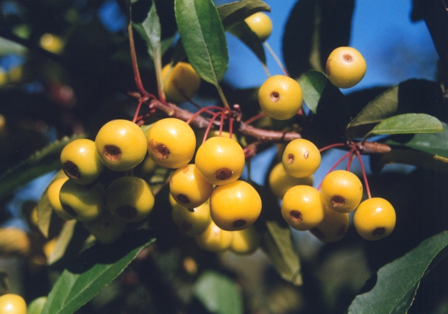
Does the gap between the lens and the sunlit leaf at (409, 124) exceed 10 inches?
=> no
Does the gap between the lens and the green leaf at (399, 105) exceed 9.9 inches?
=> no
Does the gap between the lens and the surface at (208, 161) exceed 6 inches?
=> no
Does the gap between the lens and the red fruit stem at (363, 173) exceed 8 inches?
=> no
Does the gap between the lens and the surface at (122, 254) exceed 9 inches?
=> no
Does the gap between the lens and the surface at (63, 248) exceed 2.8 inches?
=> yes
